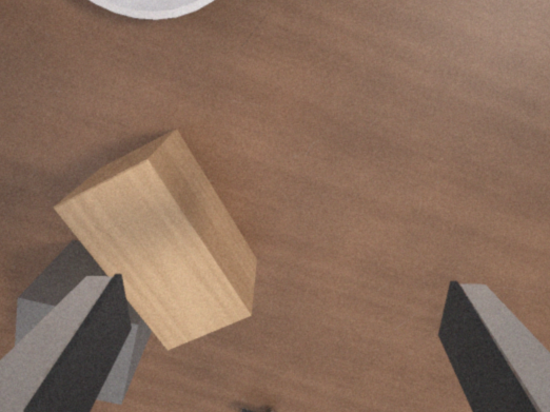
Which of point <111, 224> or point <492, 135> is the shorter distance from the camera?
point <111, 224>
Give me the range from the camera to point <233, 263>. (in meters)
0.209
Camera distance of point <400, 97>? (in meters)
0.209
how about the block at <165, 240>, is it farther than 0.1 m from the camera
yes
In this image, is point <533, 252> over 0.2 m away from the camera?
yes
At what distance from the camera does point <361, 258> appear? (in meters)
0.249
